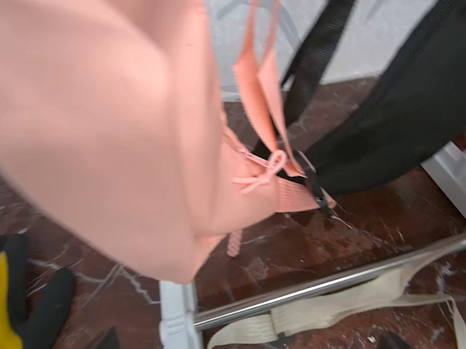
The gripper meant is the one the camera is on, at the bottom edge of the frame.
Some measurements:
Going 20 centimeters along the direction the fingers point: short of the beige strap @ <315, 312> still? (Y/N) N.
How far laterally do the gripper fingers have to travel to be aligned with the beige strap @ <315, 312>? I'd say 7.1 centimeters right.
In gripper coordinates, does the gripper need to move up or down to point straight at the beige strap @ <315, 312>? Shift down.
